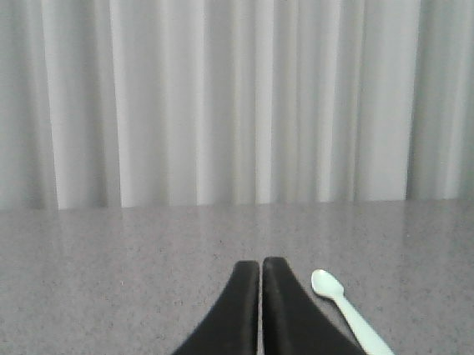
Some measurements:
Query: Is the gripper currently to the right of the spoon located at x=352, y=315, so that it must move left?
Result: No
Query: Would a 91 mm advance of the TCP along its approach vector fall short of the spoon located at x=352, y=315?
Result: Yes
